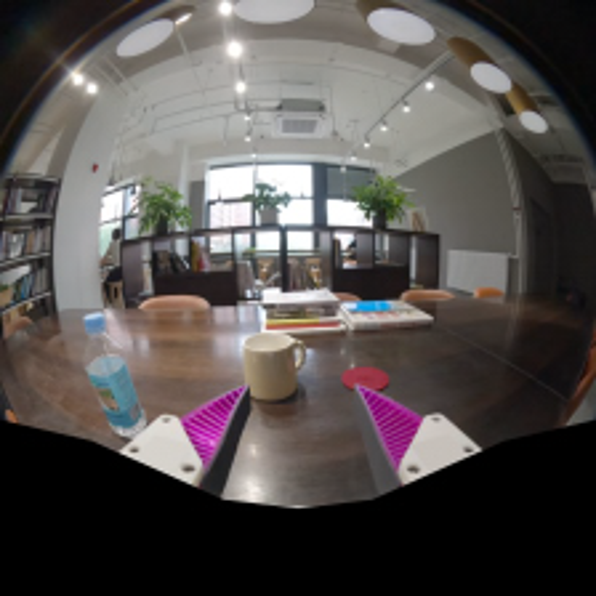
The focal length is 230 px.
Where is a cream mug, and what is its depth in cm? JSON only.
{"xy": [275, 365], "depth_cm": 33.5}
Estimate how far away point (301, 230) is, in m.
1.844
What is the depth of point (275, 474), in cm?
19.7
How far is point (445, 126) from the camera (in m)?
2.890
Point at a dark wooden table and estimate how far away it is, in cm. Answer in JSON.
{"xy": [160, 360], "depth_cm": 45.8}
